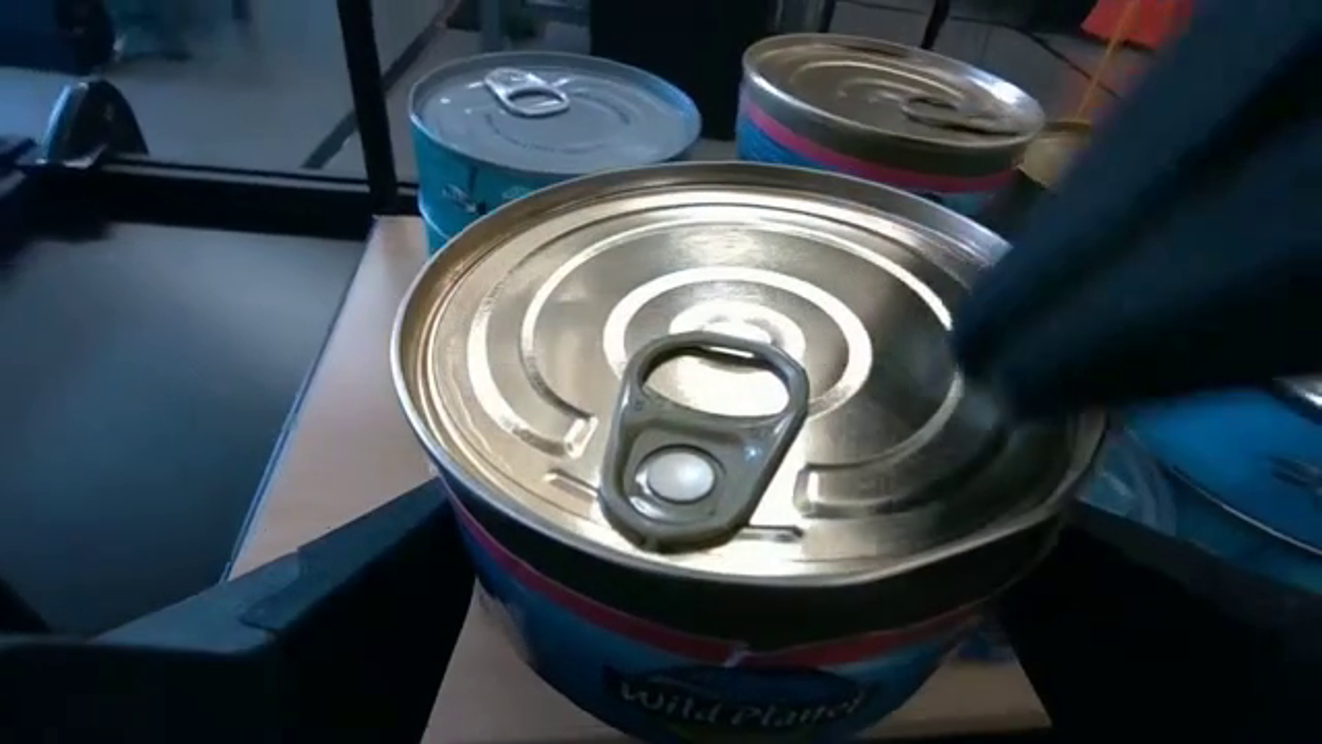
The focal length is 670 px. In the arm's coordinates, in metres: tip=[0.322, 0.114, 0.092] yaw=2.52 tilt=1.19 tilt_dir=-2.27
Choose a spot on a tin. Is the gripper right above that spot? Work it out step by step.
Tin: pixel (721, 432)
Spot straight below the gripper: (728, 495)
Gap right in the picture ~ -0.010 m
Gap up in the picture ~ -0.017 m (as if seen from straight overhead; perspective puts the point's pixel above the landing spot)
Picture right, in the arm's axes = (cos(yaw), sin(yaw)) = (cos(2.52), sin(2.52)) = (-0.813, 0.582)
Picture up, in the arm's axes = (-sin(yaw), cos(yaw)) = (-0.582, -0.813)
Move = gap right * picture right + gap up * picture up = -0.010 * (-0.813, 0.582) + (-0.017) * (-0.582, -0.813) = (0.018, 0.008) m
Goal = tip + move = (0.322, 0.114) + (0.018, 0.008) = (0.340, 0.122) m
Length of the move = sqrt(0.018**2 + 0.008**2) = 0.01970 m
Lined up (within 0.02 m)? 0.01970 < 0.02, so yes
